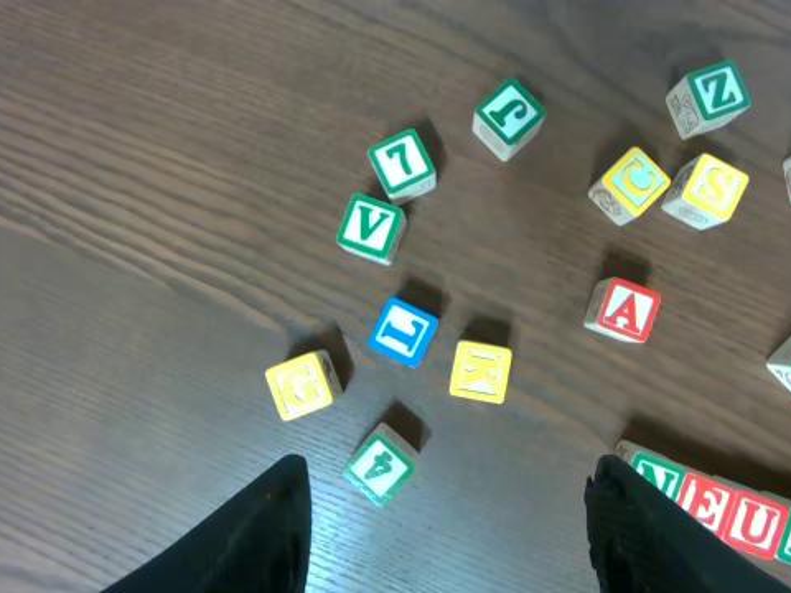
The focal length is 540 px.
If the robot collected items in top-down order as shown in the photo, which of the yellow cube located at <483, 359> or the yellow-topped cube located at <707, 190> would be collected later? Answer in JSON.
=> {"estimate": "the yellow cube"}
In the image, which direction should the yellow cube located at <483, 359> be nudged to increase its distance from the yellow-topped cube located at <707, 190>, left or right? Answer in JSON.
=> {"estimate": "left"}
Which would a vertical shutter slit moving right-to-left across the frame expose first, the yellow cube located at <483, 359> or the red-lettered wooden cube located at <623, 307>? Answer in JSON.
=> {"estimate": "the red-lettered wooden cube"}
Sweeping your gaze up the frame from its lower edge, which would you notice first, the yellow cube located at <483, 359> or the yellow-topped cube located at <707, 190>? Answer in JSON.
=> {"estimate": "the yellow cube"}
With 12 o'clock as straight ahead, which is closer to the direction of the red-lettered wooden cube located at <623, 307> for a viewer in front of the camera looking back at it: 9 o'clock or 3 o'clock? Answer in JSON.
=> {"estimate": "9 o'clock"}
